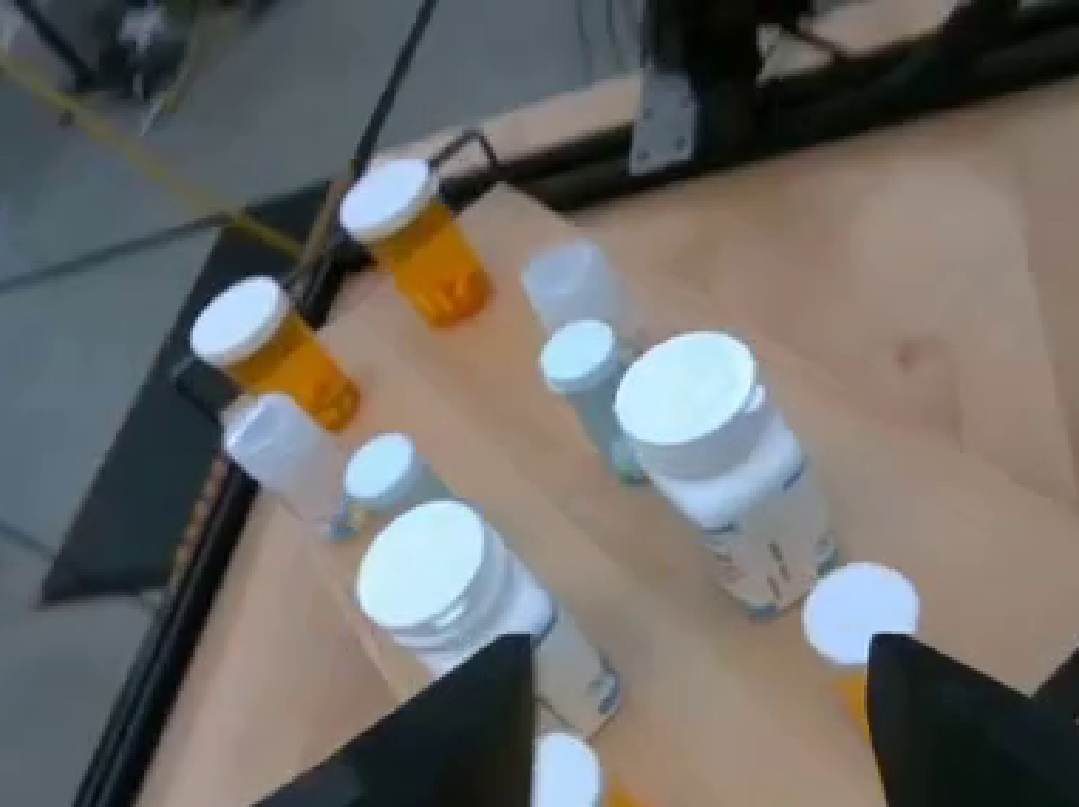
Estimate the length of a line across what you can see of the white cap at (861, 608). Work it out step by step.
True size ≈ 2.6 cm
Endpoints: (812, 641), (904, 581)
Size in pixels = √((904 - 812)² + (641 - 581)²) = 110 px
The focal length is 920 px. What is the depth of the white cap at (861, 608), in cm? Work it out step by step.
Depth = focal length · true size / size in pixels = 920 · 2.6 / 110 = 21.7 cm
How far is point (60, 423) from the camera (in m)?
2.673
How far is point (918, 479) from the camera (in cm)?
30.1
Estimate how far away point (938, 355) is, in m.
0.515
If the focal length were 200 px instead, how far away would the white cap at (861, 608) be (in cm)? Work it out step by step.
Depth = focal length · true size / size in pixels = 200 · 2.6 / 110 = 4.7 cm
